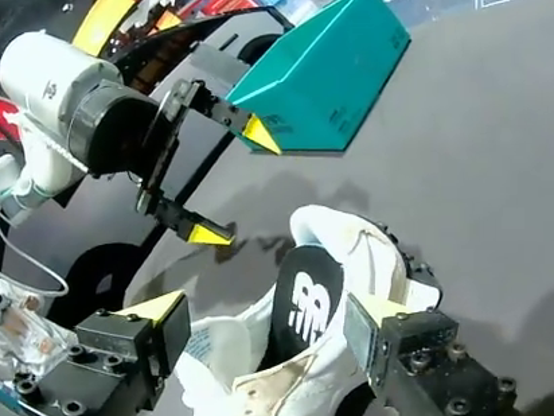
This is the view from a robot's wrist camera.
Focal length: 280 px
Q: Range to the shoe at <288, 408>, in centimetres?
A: 12.7cm
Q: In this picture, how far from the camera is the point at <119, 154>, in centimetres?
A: 20.6cm
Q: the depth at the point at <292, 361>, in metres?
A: 0.133m
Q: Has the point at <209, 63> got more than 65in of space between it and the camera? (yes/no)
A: no
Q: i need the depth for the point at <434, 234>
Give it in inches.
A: 8.7in
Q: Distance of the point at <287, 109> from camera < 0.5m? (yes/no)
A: yes
